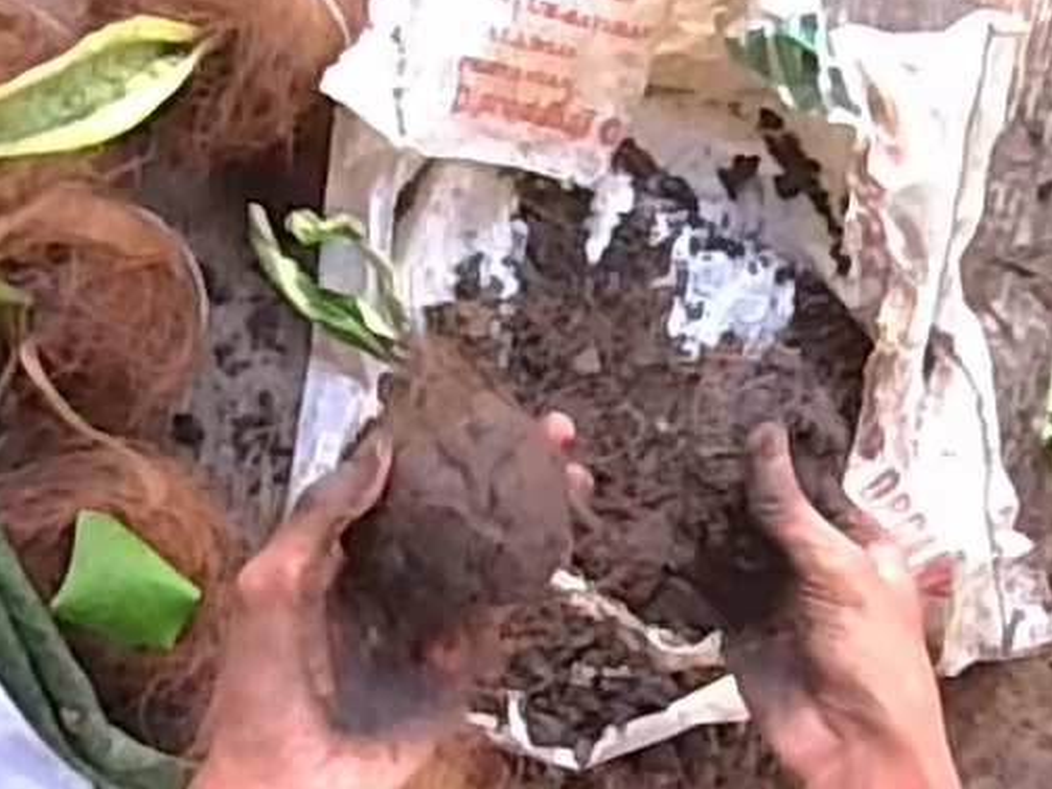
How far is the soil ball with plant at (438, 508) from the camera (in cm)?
51.5
